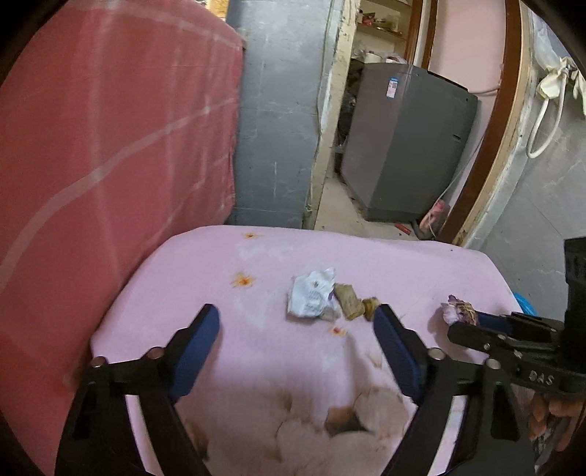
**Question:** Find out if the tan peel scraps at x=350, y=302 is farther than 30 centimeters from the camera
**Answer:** No

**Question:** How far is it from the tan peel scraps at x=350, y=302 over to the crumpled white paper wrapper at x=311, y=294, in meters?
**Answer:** 0.050 meters

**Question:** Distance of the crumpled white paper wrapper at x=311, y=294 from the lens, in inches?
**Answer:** 5.4 inches

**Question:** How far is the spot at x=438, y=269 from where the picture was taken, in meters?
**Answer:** 0.213 meters

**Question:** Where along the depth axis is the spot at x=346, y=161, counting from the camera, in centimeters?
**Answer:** 133.7 centimeters

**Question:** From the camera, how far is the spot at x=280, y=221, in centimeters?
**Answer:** 69.4 centimeters

